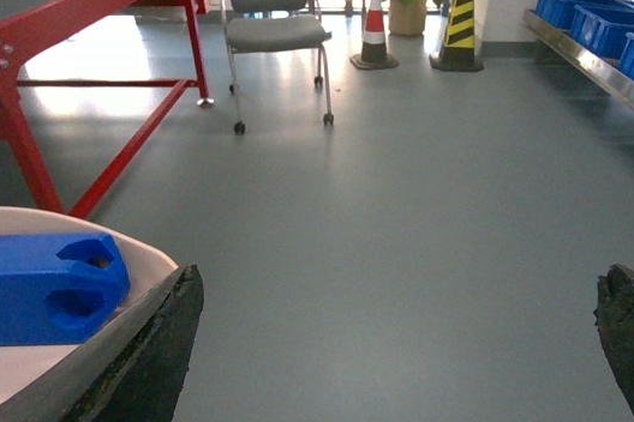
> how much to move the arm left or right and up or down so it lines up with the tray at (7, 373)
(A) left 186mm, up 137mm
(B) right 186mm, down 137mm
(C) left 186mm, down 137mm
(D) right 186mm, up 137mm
C
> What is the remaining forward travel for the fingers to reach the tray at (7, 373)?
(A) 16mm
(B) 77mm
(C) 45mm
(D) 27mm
B
